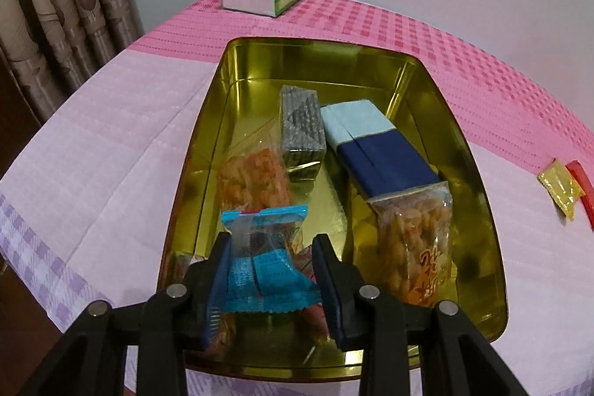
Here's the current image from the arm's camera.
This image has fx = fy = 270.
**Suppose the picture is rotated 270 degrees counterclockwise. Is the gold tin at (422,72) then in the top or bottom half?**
Bottom.

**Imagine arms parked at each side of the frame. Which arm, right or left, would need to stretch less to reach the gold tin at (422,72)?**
Right.

